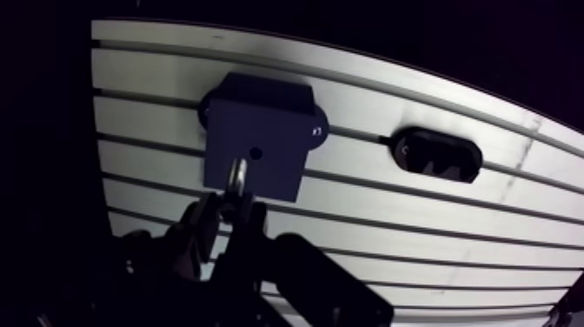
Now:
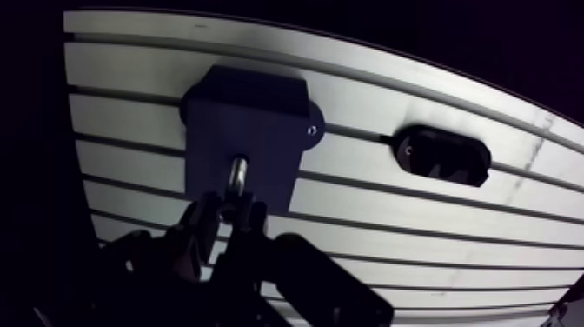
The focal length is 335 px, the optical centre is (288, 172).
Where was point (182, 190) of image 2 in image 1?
[200, 188]
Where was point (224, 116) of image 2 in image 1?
[241, 114]
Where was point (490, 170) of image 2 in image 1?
[483, 170]
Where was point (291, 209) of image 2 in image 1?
[297, 205]
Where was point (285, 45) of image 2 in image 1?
[293, 55]
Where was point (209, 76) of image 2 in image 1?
[226, 82]
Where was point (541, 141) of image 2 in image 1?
[530, 141]
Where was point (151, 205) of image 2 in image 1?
[167, 202]
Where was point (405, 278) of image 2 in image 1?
[406, 275]
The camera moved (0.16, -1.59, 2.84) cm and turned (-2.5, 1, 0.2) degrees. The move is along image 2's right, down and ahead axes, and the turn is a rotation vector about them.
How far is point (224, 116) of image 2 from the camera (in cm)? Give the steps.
Match in image 1: (241, 114)
Lens distortion: small
Without the rotation = (241, 114) rotated by (2.5, -1, -0.2) degrees = (234, 99)
Parallax in y = 99 - 116 = -17 px
Pixels from centre = 99 - 172 = -73 px
Depth = (focal length * move down - pixels from centre * move ahead) / parallax = (335 * (-1.59) - (-73) * 2.84) / (-17) = (-532.65 - (-207.32)) / (-17) = -325.33 / (-17) = 19.1 cm
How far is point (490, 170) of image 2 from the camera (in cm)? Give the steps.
Match in image 1: (483, 170)
Lens distortion: too large to triangulate
Depth by eye ~ 29.6 cm
